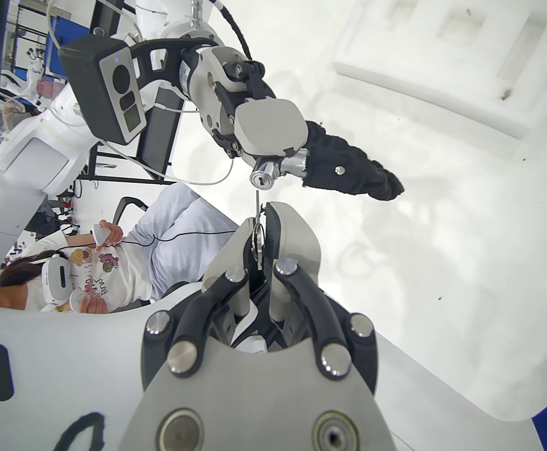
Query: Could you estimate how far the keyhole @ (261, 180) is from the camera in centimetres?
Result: About 14.5 cm
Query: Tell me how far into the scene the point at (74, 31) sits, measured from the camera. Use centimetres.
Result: About 120.0 cm
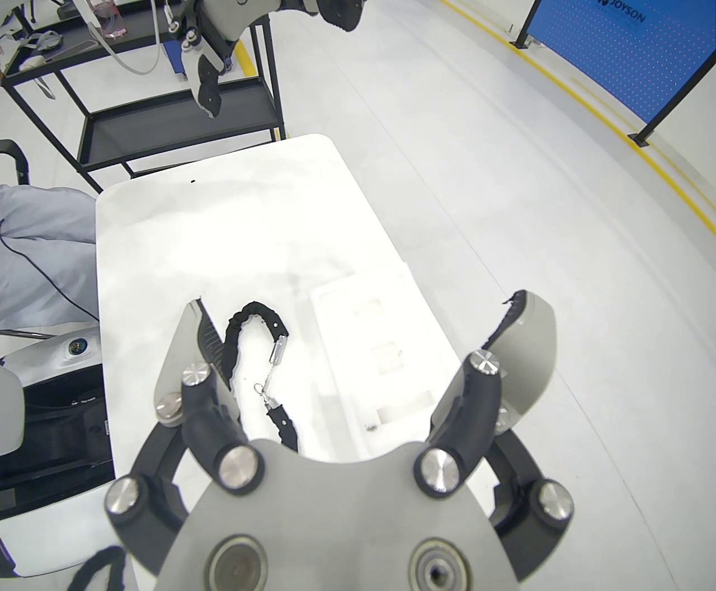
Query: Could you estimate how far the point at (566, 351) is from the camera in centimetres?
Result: About 109.9 cm
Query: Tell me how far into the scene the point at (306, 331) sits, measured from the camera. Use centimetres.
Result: About 49.6 cm
